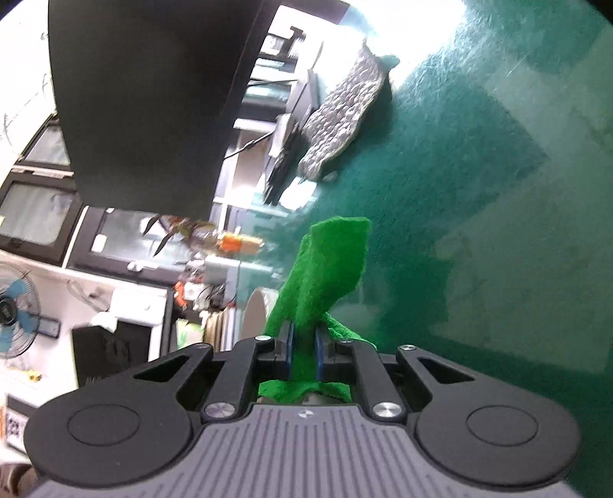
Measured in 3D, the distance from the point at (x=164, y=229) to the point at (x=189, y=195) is 0.41 metres.
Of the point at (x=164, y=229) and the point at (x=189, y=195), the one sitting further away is the point at (x=164, y=229).
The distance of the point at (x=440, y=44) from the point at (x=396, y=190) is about 0.12 metres.
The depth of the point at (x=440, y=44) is 0.14 metres.
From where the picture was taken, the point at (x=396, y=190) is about 0.18 metres away.
